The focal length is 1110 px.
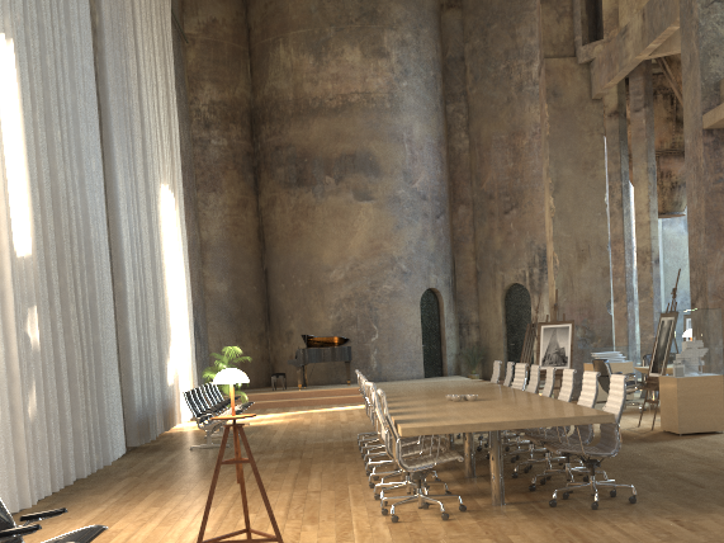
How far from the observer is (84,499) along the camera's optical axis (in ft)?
36.4

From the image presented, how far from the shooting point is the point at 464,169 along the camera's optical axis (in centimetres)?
3003

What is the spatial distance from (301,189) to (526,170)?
5.67 metres

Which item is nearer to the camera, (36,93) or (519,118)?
(36,93)

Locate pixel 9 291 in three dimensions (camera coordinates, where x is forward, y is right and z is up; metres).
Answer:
(10.18, -3.14, -0.19)

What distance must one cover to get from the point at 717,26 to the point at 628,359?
26486 mm

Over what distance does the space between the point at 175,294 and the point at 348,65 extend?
9.46 meters

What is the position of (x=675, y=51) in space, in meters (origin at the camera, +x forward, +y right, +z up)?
(18.28, 5.01, 3.47)

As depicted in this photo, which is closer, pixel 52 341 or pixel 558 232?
pixel 52 341

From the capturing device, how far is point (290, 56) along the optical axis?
28512 millimetres

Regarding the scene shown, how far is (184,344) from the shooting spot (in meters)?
22.0

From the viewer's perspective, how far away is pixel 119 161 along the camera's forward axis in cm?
1665

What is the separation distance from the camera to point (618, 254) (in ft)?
74.0

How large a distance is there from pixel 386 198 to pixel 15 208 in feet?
58.2

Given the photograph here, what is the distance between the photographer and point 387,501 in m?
9.32

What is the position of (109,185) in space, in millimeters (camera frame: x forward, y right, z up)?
(16324, -3567, 1175)

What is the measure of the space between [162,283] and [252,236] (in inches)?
380

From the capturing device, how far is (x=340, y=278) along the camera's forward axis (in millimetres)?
27853

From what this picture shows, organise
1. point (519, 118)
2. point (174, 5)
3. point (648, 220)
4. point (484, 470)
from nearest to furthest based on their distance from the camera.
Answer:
1. point (484, 470)
2. point (648, 220)
3. point (174, 5)
4. point (519, 118)

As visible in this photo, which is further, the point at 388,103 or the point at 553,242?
the point at 388,103

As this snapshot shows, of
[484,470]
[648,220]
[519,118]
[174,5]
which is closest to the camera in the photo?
[484,470]

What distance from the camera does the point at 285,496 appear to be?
10.3 metres

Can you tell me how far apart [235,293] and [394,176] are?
4.94m
